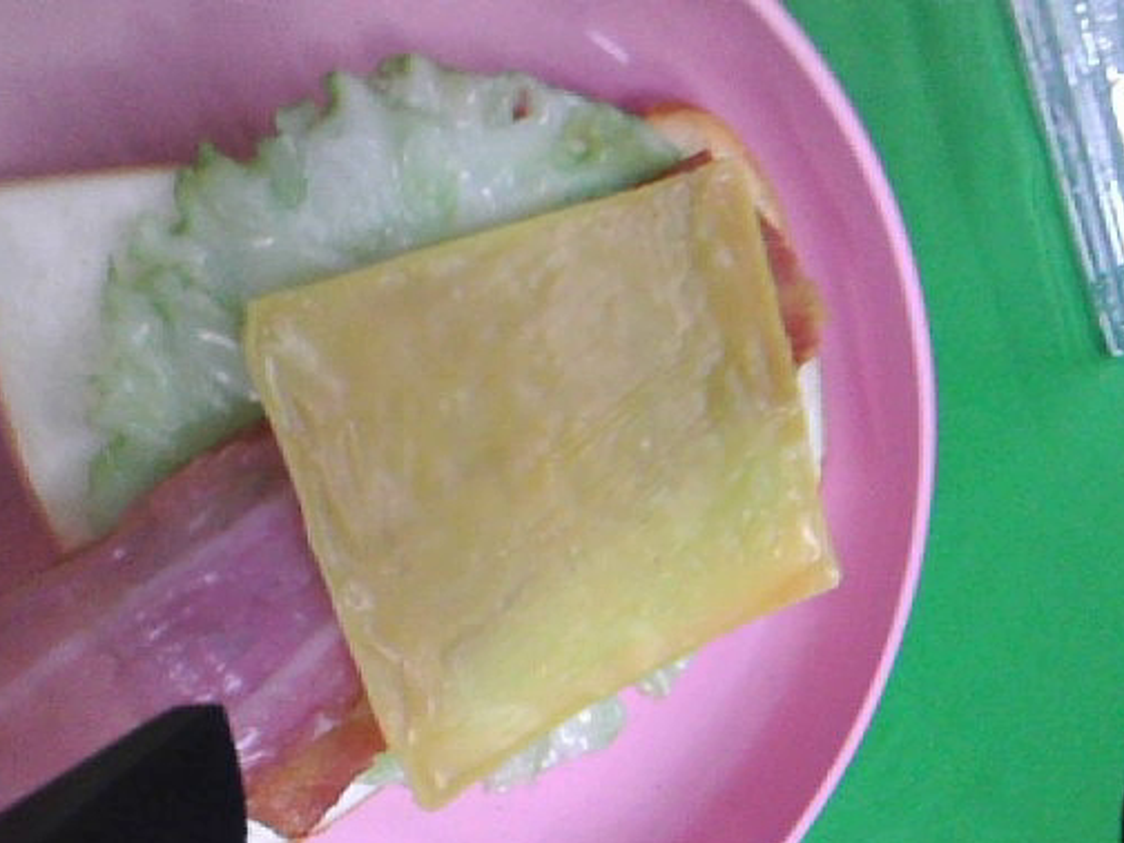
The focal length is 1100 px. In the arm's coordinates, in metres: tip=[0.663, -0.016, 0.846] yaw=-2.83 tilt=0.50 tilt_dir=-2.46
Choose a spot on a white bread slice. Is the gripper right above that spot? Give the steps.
White bread slice: at (32, 293)
Where the gripper would land: (467, 590)
Error right in the picture ≈ -0.061 m
Error up in the picture ≈ 0.049 m
Picture right, in the arm's axes = (cos(yaw), sin(yaw)) = (cos(-2.83), sin(-2.83)) = (-0.952, -0.307)
Picture up, in the arm's axes = (-sin(yaw), cos(yaw)) = (0.307, -0.952)
Move = error right × picture right + error up × picture up = -0.061 × (-0.952, -0.307) + 0.049 × (0.307, -0.952) = (0.073, -0.028) m
Target = tip + move = (0.663, -0.016) + (0.073, -0.028) = (0.736, -0.044) m
Length of the move = √(0.073² + (-0.028)²) = 0.078 m
Lined up (within 0.02 m)? 0.078 ≥ 0.02, so no
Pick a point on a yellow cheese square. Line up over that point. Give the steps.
Yellow cheese square: at (545, 469)
Where the gripper would land: (467, 590)
Error right in the picture ≈ 0.014 m
Error up in the picture ≈ 0.020 m
Picture right, in the arm's axes = (cos(yaw), sin(yaw)) = (cos(-2.83), sin(-2.83)) = (-0.952, -0.307)
Picture up, in the arm's axes = (-sin(yaw), cos(yaw)) = (0.307, -0.952)
Move = error right × picture right + error up × picture up = 0.014 × (-0.952, -0.307) + 0.020 × (0.307, -0.952) = (-0.007, -0.023) m
Target = tip + move = (0.663, -0.016) + (-0.007, -0.023) = (0.656, -0.039) m
Length of the move = √((-0.007)² + (-0.023)²) = 0.024 m
Lined up already (within 0.02 m)? 0.024 ≥ 0.02, so no
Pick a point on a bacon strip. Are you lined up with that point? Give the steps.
Bacon strip: at (179, 614)
Where the gripper would land: (467, 590)
Error right in the picture ≈ -0.045 m
Error up in the picture ≈ 0.000 m
Picture right, in the arm's axes = (cos(yaw), sin(yaw)) = (cos(-2.83), sin(-2.83)) = (-0.952, -0.307)
Picture up, in the arm's axes = (-sin(yaw), cos(yaw)) = (0.307, -0.952)
Move = error right × picture right + error up × picture up = -0.045 × (-0.952, -0.307) + 0.000 × (0.307, -0.952) = (0.043, 0.014) m
Target = tip + move = (0.663, -0.016) + (0.043, 0.014) = (0.706, -0.002) m
Length of the move = √(0.043² + 0.014²) = 0.045 m
Lined up (within 0.02 m)? 0.045 ≥ 0.02, so no
